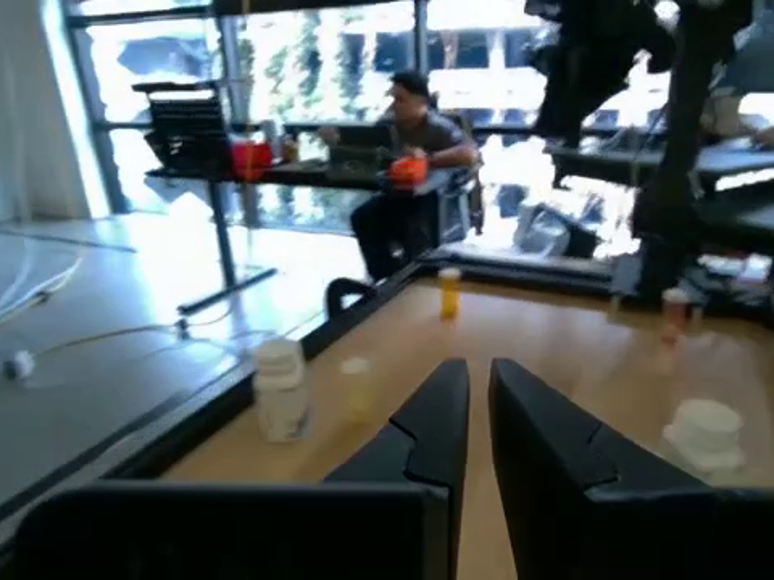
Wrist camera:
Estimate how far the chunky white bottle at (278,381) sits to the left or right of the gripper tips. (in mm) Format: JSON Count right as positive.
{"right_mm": -144}
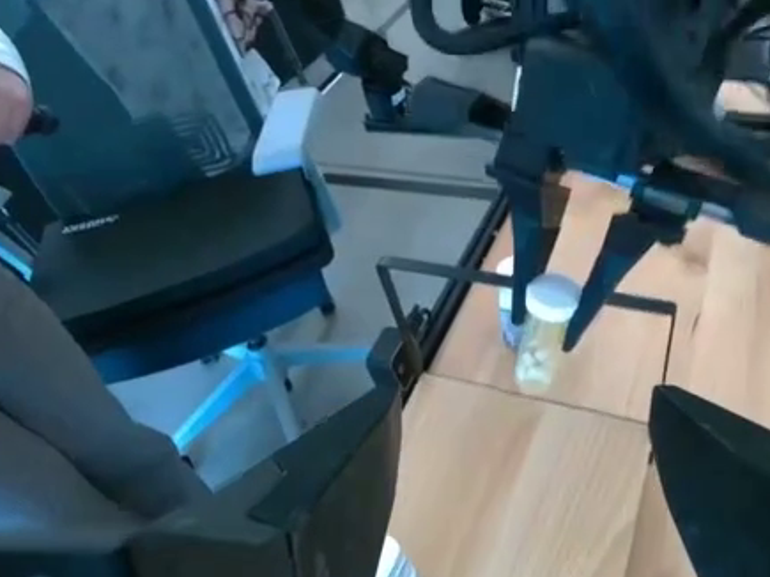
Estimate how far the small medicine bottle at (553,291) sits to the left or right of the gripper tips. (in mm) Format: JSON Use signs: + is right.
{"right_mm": 30}
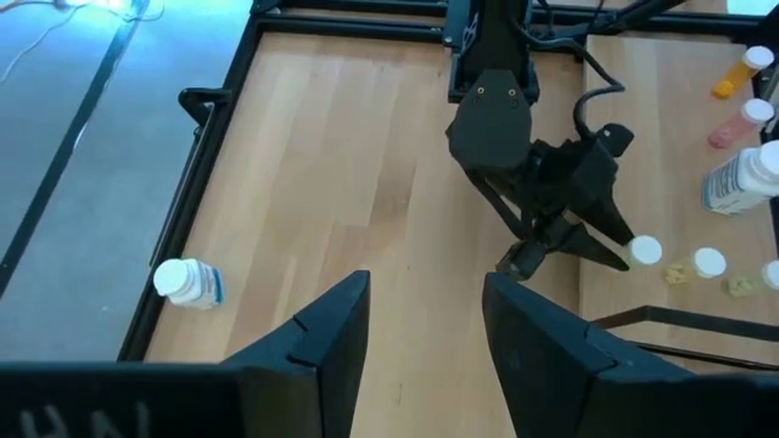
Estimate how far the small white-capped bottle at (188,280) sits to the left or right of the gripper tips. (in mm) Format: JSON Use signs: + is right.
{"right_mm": -233}
